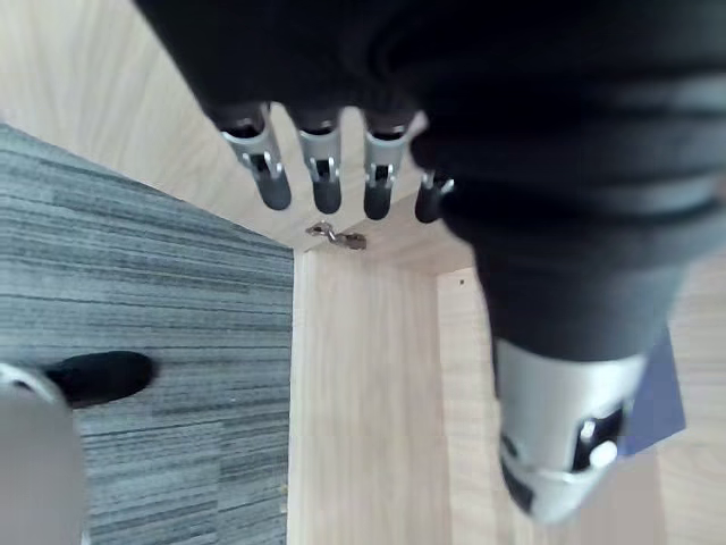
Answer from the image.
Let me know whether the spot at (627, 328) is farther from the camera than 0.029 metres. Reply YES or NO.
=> YES.
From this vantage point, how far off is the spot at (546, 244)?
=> 0.04 metres.
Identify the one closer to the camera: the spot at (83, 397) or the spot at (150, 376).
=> The spot at (83, 397).
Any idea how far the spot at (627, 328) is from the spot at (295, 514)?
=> 0.68 metres.
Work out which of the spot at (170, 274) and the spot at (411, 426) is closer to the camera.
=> The spot at (170, 274).
